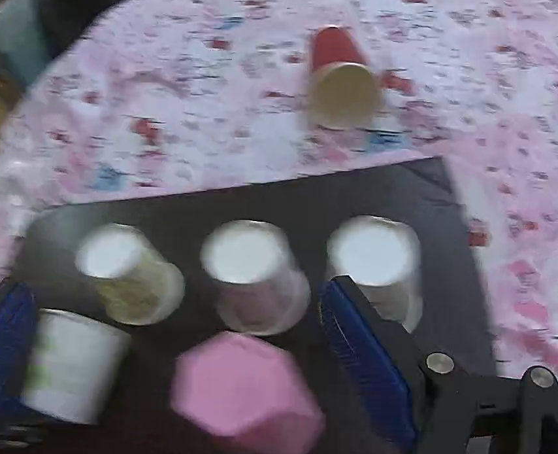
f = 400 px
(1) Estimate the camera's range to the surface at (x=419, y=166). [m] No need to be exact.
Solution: 0.39
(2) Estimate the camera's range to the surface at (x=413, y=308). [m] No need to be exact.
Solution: 0.31
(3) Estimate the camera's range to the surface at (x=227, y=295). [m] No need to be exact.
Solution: 0.29
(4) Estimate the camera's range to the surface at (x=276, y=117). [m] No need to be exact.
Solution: 0.47
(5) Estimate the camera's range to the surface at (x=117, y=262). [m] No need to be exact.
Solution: 0.30
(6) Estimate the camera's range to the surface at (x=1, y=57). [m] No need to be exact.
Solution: 0.50
